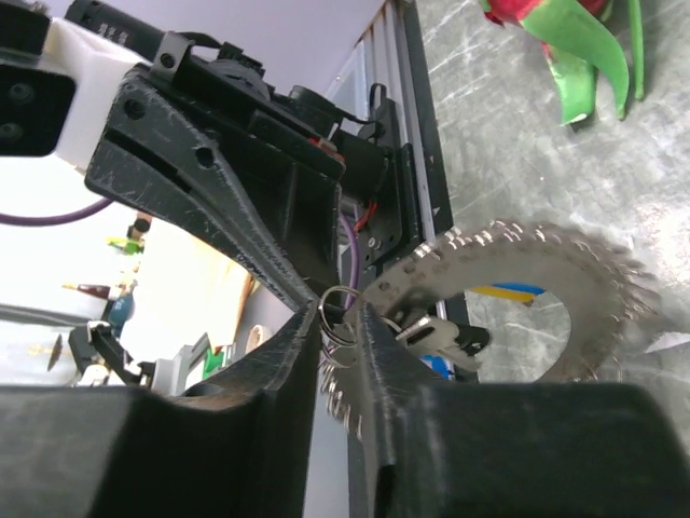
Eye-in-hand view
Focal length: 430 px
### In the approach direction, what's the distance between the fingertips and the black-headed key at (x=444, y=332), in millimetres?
About 6 mm.

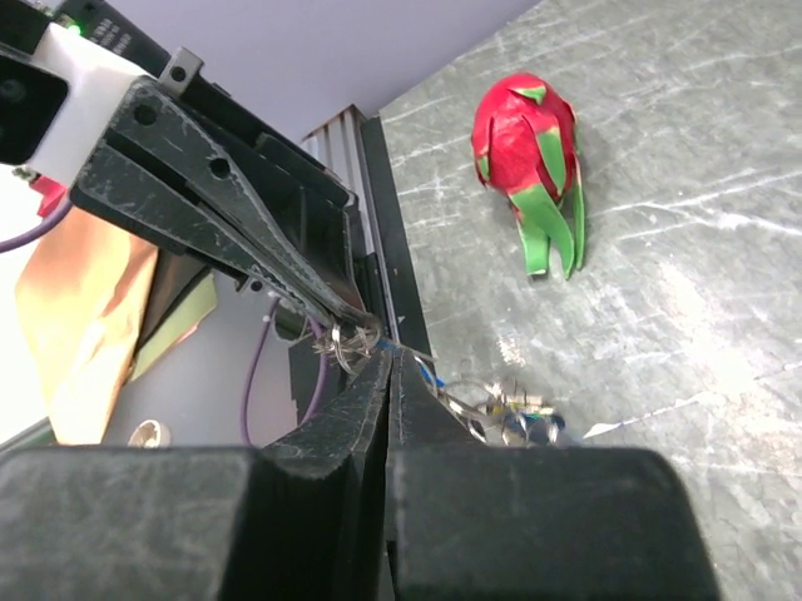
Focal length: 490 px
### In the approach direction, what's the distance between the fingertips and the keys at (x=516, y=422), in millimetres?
About 84 mm.

